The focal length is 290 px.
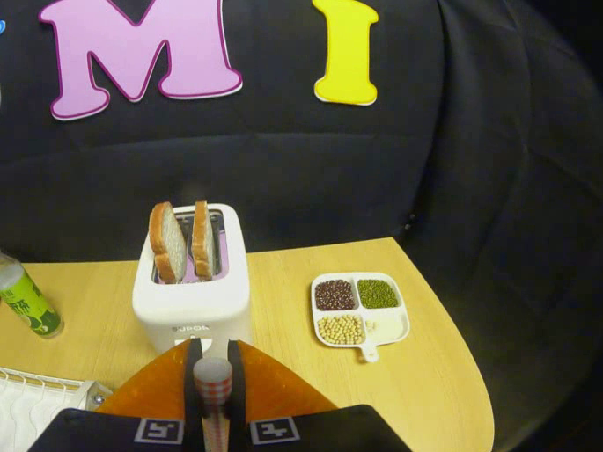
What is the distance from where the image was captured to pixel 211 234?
1.142 ft

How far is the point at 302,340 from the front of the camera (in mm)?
394

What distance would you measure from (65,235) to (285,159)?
53.4 centimetres

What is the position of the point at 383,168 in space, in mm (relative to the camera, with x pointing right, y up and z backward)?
(216, 164, -706)

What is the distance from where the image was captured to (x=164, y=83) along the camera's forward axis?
0.41m

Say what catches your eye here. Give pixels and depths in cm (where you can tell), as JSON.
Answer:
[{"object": "white toaster", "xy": [194, 309], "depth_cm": 24.4}, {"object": "paper cup", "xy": [212, 382]}, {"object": "orange plate", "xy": [277, 392]}, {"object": "wooden table", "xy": [422, 392], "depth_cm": 31.5}, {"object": "white divided tray", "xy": [359, 309], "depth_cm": 42.8}, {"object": "green bottle", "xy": [22, 291], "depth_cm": 24.4}]

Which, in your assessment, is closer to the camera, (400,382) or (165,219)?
(165,219)

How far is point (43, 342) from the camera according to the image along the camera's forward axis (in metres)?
0.29

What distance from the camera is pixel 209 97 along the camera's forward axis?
454mm

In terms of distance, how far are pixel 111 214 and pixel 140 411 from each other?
0.58m

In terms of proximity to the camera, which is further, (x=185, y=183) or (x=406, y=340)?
(x=185, y=183)

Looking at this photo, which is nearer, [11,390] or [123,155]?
[11,390]

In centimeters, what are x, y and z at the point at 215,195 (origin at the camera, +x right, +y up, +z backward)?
(-17.8, 7.4, -58.0)

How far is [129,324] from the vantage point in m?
0.37

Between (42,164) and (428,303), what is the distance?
31.24 inches

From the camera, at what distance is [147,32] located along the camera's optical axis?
1.086 ft

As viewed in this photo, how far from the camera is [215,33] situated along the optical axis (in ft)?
1.26

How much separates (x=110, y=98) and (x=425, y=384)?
2.409ft
